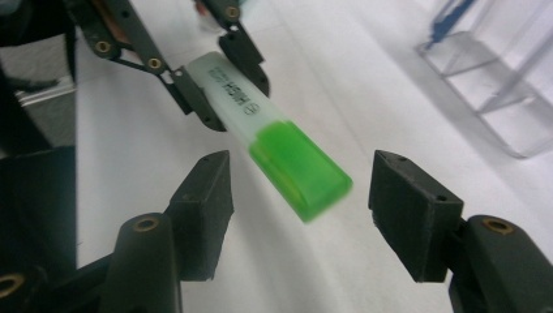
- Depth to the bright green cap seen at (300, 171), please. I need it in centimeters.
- 11 cm
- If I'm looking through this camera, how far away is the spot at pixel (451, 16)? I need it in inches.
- 8 in
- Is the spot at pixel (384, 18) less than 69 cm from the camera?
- yes
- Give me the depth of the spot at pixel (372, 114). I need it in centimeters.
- 22 cm
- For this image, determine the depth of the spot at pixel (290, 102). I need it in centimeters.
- 23 cm
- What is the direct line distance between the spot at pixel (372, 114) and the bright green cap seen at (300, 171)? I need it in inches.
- 5 in
